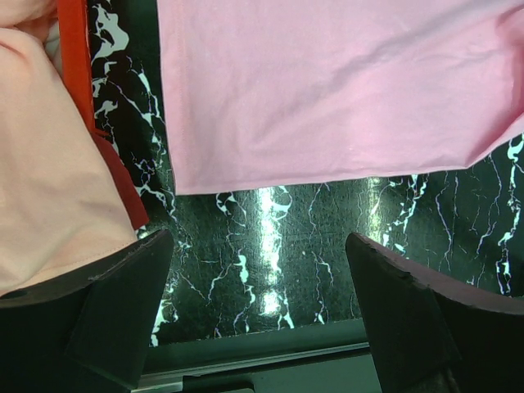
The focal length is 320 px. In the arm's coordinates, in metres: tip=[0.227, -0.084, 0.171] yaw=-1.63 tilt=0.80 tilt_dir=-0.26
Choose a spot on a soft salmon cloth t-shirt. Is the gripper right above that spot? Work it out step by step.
Soft salmon cloth t-shirt: pixel (290, 92)
Spot straight below the gripper: (227, 204)
Offset right in the image ≈ 0.060 m
Offset up in the image ≈ 0.109 m
Image right, in the arm's axes = (cos(yaw), sin(yaw)) = (cos(-1.63), sin(-1.63)) = (-0.059, -0.998)
Image up, in the arm's axes = (-sin(yaw), cos(yaw)) = (0.998, -0.059)
Move = offset right × image right + offset up × image up = 0.060 × (-0.059, -0.998) + 0.109 × (0.998, -0.059) = (0.105, -0.066) m
Target = tip + move = (0.227, -0.084) + (0.105, -0.066) = (0.332, -0.150) m
Length of the move = √(0.105² + (-0.066)²) = 0.124 m
Lined up (within 0.02 m)? 0.124 ≥ 0.02, so no
